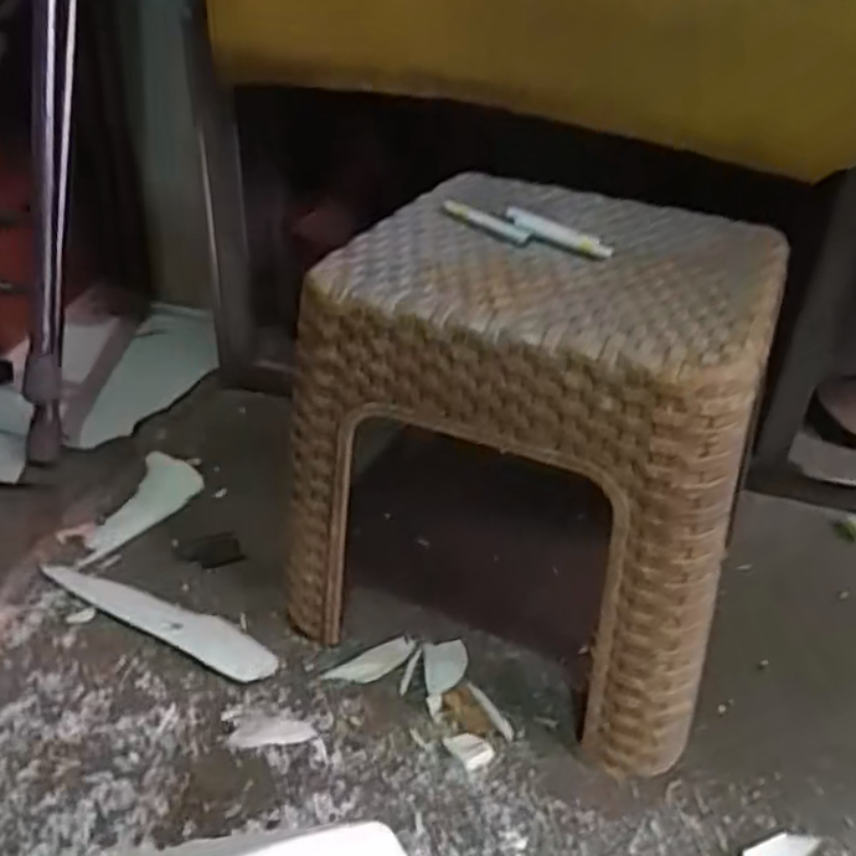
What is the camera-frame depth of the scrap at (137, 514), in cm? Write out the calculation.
Edges: (77, 565), (191, 464)
Real size across the view ~ 14.4 cm
Size in the image = sqrt((191 - 77)**2 + (565 - 464)**2) = 152 px
Focal length ~ 840 px
Depth = focal length * real size / size in the image = 840 * 14.4 / 152 = 79.6 cm
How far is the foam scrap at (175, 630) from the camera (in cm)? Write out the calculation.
Edges: (49, 565), (267, 678)
Real size across the view ~ 19.7 cm
Size in the image = sqrt((267 - 49)**2 + (678 - 565)**2) = 246 px
Depth = focal length * real size / size in the image = 840 * 19.7 / 246 = 67.3 cm
